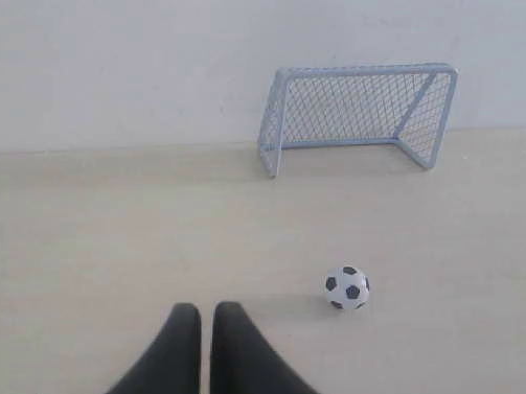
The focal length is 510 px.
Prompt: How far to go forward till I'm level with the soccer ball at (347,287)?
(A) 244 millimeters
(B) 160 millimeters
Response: A

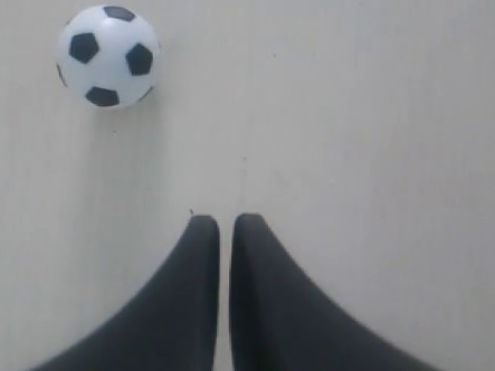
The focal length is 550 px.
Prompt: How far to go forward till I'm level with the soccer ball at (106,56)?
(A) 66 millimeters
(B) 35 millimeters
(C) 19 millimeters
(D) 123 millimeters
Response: A

